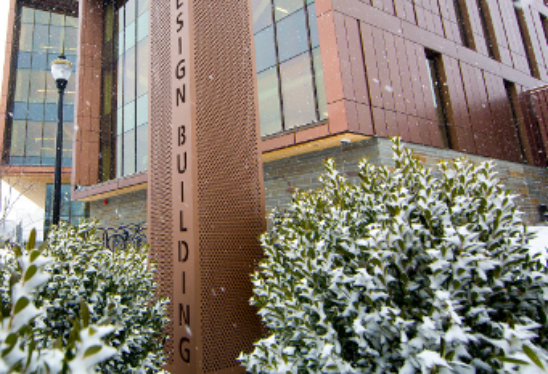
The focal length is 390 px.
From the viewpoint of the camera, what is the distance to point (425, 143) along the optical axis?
34.3ft

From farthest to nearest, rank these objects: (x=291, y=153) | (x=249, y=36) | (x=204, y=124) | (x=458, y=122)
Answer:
(x=458, y=122) → (x=291, y=153) → (x=249, y=36) → (x=204, y=124)

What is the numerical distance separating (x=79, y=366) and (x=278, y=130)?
943 centimetres

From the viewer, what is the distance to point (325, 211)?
9.85ft

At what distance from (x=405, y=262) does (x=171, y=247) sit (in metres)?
2.82

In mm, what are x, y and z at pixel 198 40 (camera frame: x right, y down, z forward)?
(-974, -1839, 4680)

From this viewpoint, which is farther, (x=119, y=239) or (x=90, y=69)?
(x=90, y=69)

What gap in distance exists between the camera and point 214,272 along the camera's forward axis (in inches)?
167

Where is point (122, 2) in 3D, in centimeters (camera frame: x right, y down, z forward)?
(-673, -823, 1577)

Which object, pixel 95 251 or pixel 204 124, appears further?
pixel 204 124

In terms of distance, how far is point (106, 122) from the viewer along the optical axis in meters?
15.8

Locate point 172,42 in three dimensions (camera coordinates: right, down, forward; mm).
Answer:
(-1340, -1889, 4789)

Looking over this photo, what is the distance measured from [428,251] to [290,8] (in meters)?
9.50

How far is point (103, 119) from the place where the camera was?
52.0 feet

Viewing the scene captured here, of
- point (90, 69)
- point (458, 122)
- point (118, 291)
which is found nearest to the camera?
point (118, 291)

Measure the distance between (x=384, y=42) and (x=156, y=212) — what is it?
7758 mm

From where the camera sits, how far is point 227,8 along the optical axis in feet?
17.2

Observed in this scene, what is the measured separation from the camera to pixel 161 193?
4775 mm

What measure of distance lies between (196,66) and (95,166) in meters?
12.9

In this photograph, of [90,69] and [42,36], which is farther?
[42,36]

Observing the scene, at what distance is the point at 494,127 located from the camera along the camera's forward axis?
13.2 metres

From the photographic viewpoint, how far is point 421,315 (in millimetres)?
2259

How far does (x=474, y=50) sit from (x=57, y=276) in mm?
14078
